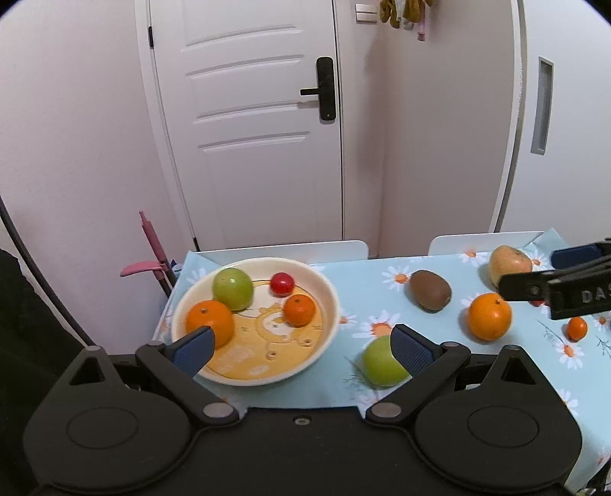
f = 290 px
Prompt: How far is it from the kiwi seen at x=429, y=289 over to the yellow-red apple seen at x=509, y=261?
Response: 13.6 centimetres.

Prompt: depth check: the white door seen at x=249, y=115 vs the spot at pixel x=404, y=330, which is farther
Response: The white door seen at x=249, y=115.

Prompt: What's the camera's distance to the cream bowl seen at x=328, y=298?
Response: 33.9 centimetres.

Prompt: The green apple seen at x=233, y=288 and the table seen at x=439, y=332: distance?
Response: 25.7 centimetres.

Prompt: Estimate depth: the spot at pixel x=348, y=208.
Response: 133.4 centimetres.

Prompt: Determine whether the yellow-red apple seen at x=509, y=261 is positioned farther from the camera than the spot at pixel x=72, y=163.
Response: Nope.

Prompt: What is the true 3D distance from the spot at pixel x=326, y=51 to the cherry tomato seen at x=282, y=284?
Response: 101.9 centimetres.

